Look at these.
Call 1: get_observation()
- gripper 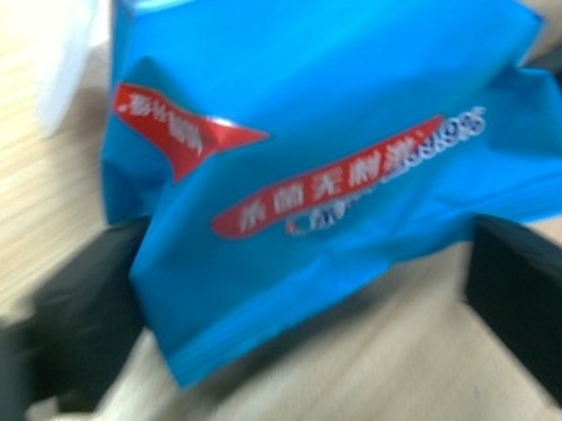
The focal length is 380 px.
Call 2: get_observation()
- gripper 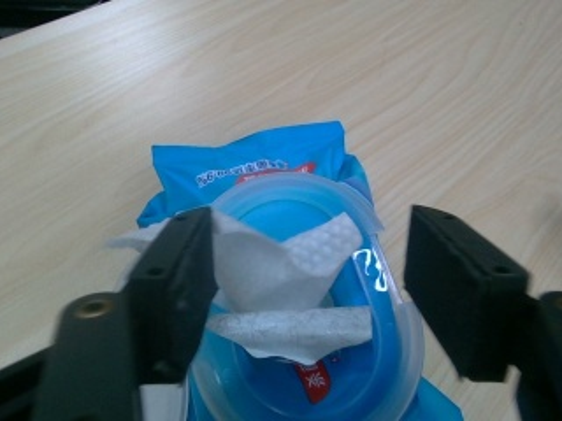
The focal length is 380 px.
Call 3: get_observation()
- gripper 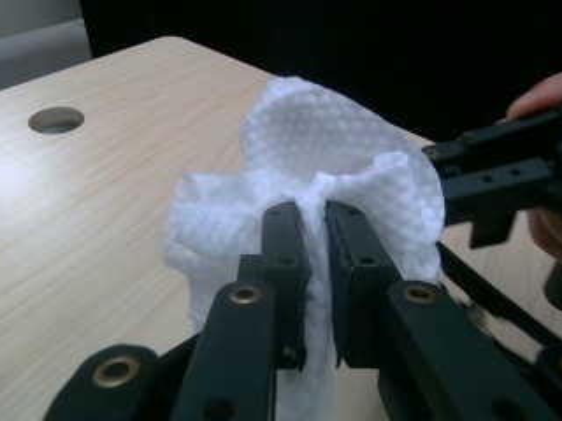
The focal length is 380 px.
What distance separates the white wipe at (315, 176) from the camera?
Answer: 10.5 centimeters
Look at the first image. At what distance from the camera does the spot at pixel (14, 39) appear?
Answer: 17.2 centimeters
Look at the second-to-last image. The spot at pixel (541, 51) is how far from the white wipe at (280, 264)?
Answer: 39.8 centimeters
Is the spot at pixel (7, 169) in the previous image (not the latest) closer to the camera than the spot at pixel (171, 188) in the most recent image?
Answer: yes
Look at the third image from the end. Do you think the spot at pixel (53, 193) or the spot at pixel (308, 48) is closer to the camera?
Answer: the spot at pixel (308, 48)
